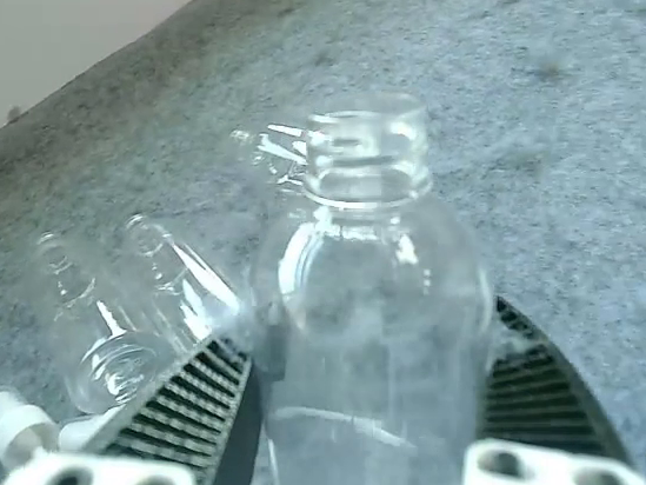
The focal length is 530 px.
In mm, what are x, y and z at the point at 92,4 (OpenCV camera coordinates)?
(-204, -211, 460)

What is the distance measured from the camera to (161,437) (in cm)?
8.9

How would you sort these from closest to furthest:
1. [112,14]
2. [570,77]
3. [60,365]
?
1. [60,365]
2. [570,77]
3. [112,14]

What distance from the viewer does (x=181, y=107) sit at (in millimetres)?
395

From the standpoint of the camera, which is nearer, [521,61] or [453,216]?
[453,216]

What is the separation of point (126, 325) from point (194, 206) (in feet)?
0.28

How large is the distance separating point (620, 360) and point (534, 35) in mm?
247

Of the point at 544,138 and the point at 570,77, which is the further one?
the point at 570,77

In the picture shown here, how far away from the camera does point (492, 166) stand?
11.26 inches

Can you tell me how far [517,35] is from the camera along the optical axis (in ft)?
1.21

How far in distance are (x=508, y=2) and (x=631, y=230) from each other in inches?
9.37

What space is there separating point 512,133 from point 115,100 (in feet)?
1.00

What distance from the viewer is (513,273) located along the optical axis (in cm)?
23.7

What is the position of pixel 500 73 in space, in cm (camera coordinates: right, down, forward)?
(11.4, -10.8, 34.3)

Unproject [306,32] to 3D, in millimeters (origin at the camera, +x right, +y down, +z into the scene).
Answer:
(-14, -175, 438)

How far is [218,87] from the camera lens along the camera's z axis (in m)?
0.41

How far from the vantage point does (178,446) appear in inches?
3.48

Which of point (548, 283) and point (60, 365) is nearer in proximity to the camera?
point (548, 283)

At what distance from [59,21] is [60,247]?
0.24m

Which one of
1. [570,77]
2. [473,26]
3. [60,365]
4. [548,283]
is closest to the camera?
[548,283]

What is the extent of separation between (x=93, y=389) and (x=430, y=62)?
292mm

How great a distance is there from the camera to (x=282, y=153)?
33.1 cm

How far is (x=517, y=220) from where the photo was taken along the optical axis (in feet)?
0.84
